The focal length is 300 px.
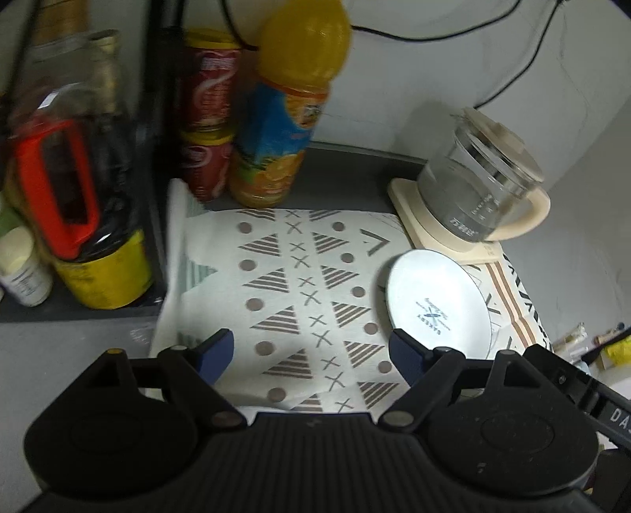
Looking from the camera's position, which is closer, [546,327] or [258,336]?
[258,336]

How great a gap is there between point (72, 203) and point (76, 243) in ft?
0.09

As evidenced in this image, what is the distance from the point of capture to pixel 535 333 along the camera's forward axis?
1.349 feet

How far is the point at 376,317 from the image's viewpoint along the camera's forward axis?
1.076 ft

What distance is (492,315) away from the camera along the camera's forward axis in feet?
1.31

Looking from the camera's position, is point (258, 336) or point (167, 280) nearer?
point (167, 280)

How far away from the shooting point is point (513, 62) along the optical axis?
0.31 m

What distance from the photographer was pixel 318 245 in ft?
1.17

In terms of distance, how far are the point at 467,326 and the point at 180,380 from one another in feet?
1.25

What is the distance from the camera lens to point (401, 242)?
0.40 metres

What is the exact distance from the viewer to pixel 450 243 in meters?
0.39

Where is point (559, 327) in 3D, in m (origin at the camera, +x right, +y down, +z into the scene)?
(0.910, 0.238, 0.778)

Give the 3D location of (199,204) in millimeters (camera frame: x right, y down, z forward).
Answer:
(-125, -64, 301)

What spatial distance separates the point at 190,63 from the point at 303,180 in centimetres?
22.6

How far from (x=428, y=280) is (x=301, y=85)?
0.28 meters

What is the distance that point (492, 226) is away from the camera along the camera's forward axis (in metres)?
0.36

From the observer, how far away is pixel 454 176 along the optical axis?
1.120 ft

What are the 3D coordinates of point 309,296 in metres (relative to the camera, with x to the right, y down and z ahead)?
(-0.004, 0.036, 0.313)

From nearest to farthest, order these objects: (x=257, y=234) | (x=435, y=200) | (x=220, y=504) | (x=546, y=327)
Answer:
(x=220, y=504) < (x=257, y=234) < (x=435, y=200) < (x=546, y=327)

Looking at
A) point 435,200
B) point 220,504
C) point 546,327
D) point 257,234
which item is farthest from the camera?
point 546,327

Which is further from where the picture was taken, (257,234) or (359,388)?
(257,234)

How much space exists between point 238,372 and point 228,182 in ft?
0.72

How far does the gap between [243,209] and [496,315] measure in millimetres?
413
